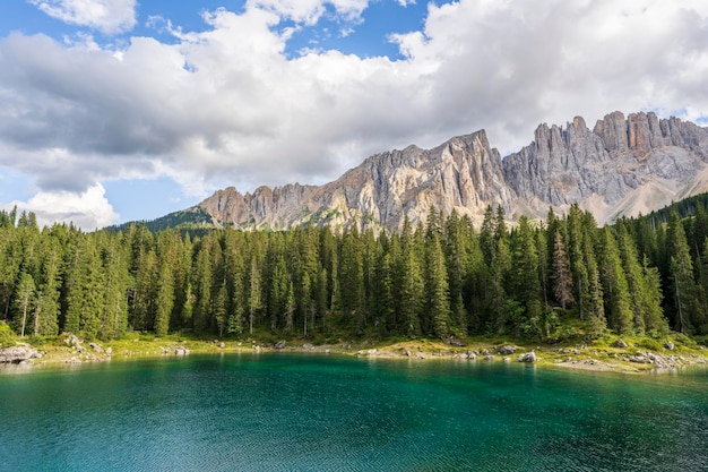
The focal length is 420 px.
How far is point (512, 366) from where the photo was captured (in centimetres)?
7550

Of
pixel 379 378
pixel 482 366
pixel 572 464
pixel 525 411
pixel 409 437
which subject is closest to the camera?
pixel 572 464

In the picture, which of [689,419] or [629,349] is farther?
[629,349]

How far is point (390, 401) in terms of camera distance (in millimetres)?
48969

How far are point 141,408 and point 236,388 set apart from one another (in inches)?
551

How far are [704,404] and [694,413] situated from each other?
5061 millimetres

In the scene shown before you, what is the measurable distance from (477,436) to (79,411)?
130ft

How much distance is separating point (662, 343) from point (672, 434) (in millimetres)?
54171

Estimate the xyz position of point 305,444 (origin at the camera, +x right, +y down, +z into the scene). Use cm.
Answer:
(-391, 1694, 3444)

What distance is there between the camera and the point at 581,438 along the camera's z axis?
3512 centimetres

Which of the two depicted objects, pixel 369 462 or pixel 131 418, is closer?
pixel 369 462

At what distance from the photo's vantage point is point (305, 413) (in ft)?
146

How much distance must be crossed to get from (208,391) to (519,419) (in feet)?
127

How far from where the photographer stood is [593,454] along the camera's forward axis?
103 ft

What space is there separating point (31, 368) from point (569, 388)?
86.8 metres

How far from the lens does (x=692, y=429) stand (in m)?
36.9

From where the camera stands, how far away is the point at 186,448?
3381 cm

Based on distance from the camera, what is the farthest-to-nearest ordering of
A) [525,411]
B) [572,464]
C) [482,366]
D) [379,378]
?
[482,366], [379,378], [525,411], [572,464]

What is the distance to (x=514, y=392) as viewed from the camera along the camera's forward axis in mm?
53156

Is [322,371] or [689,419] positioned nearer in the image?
[689,419]

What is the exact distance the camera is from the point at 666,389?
2069 inches

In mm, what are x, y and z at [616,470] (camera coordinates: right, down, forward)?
(17767, 15818, 28578)

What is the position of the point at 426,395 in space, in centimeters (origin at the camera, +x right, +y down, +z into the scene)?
(890, 1946, 5162)
